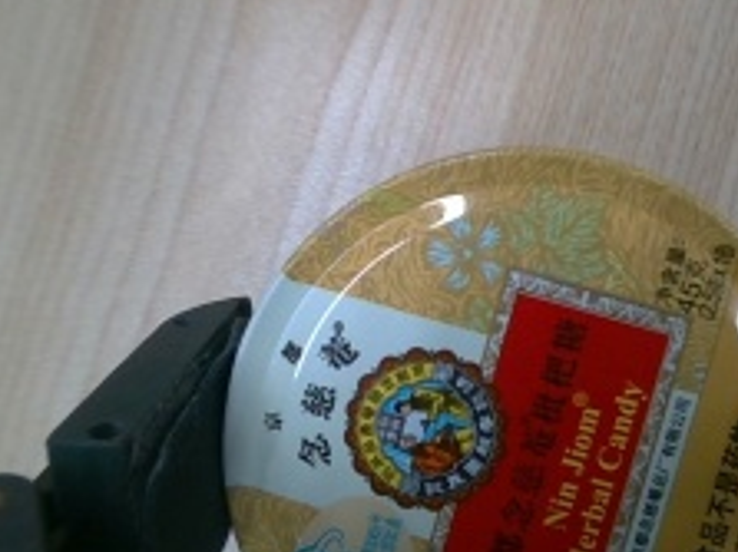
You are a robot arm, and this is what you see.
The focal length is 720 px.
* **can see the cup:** No
* **round gold candy tin (x, y):** x=527, y=434
